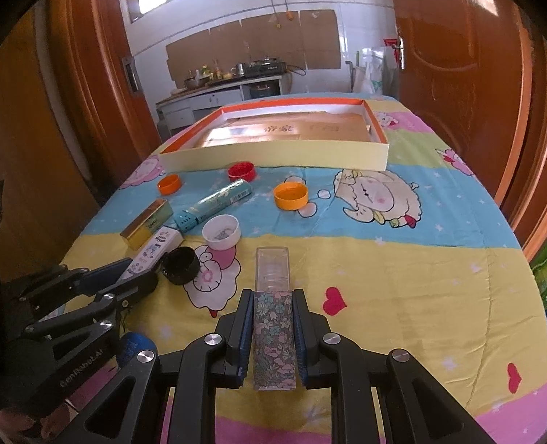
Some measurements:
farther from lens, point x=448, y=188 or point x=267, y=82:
point x=267, y=82
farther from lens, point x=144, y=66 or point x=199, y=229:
point x=144, y=66
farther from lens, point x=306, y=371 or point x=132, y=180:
point x=132, y=180
